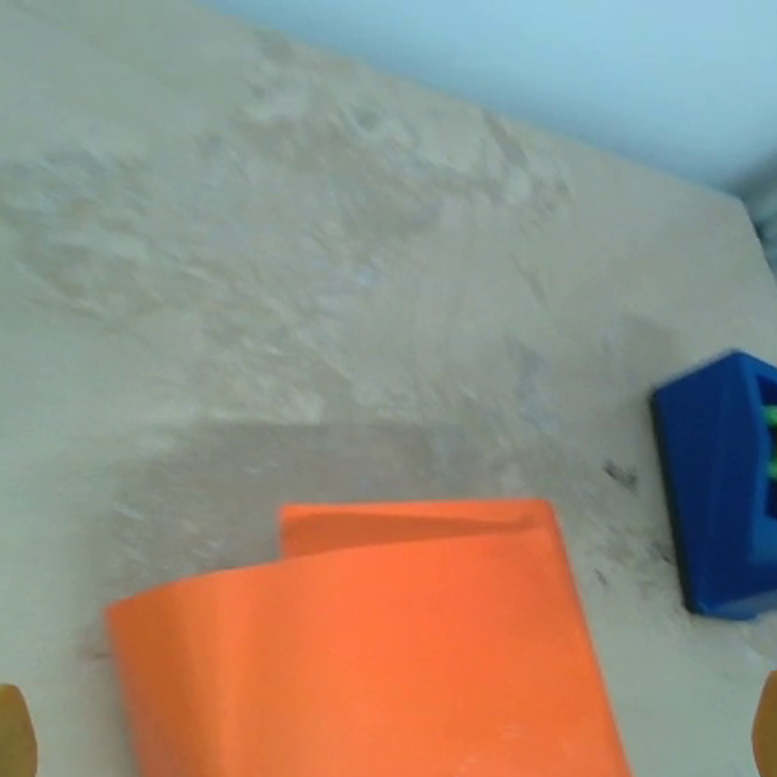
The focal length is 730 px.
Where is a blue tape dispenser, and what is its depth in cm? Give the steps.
Pixel: (731, 485)
Edges: (721, 357), (765, 610)
Apparent span = √((765 - 721)² + (610 - 357)²) = 257 px
Real span ≈ 15.2 cm
Distance = focal length · real span / apparent span = 730 · 15.2 / 257 = 43.2 cm
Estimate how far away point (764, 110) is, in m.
0.658
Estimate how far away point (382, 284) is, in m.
0.386
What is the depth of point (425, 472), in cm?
35.5
